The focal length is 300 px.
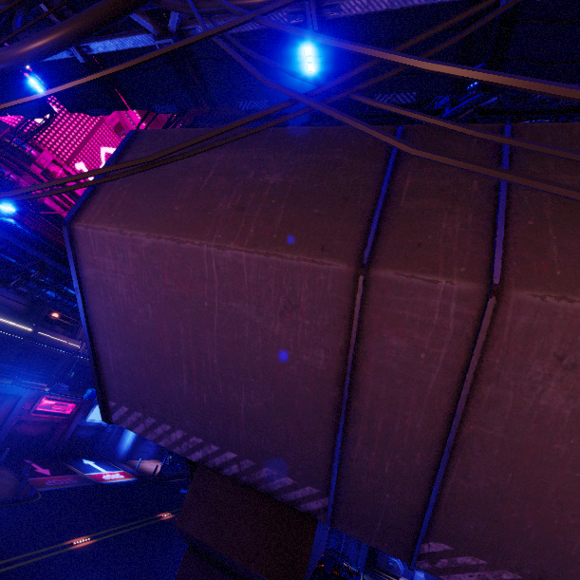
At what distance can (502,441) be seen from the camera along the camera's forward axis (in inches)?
151

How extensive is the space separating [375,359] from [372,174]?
8.90ft

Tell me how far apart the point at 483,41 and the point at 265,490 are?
64679 mm

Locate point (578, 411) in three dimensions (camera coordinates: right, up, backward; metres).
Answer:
(3.19, -1.35, -3.40)

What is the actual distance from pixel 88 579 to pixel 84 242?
652 inches

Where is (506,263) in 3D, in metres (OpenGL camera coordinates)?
(2.45, 0.30, -3.46)

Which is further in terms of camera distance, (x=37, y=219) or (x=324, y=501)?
(x=37, y=219)

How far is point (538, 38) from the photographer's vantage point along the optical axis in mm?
7567

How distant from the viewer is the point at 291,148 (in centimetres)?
528

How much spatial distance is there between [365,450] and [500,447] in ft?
5.83

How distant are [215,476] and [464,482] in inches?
184

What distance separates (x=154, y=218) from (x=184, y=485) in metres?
33.3

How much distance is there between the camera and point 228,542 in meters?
5.75

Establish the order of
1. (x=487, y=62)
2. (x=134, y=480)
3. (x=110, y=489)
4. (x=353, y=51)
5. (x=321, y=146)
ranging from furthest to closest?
(x=134, y=480) → (x=110, y=489) → (x=487, y=62) → (x=321, y=146) → (x=353, y=51)

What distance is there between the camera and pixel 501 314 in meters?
3.41

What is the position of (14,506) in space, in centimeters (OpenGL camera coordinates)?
(-1531, -1203, -1675)

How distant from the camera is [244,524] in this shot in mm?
5823

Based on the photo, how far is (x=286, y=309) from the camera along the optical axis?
4504mm

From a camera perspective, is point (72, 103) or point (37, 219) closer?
point (72, 103)

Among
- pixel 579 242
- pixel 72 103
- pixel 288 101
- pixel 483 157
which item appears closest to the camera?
pixel 288 101

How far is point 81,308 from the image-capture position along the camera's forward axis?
645 centimetres

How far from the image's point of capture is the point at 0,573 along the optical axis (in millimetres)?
12076
